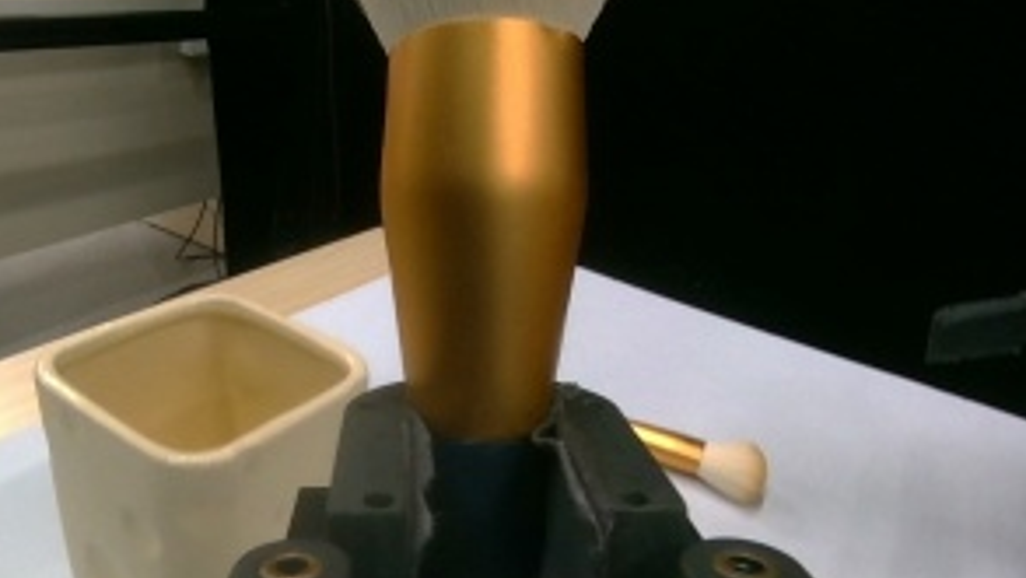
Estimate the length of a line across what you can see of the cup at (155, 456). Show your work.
Physical size ≈ 10.7 cm
Edges: (71, 564), (267, 313)
Apparent size = √((267 - 71)² + (564 - 313)²) = 318 px
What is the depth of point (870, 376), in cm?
50.6
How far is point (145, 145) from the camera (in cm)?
161.4
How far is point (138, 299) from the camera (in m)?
1.84
